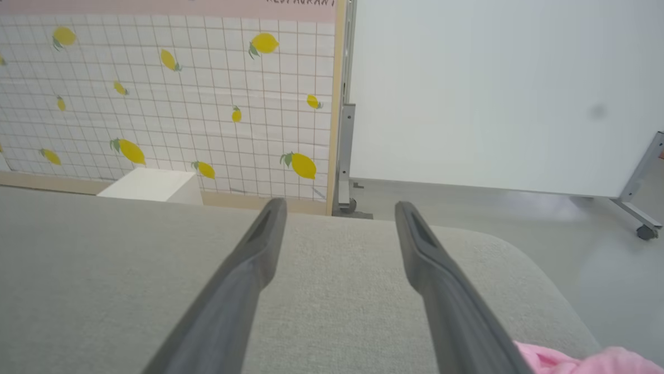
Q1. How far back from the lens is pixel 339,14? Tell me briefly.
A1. Roughly 26.3 inches.

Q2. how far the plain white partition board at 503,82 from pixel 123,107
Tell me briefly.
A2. Roughly 46.6 inches.

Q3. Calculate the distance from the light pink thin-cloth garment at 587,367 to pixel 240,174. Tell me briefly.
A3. roughly 35.2 inches

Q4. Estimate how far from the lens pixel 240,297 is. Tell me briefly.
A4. The camera is 2.8 inches from pixel 240,297.

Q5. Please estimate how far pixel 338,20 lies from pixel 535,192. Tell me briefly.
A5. Around 37.1 inches, point to point.

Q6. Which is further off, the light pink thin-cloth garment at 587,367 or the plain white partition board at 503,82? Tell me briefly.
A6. Farther: the plain white partition board

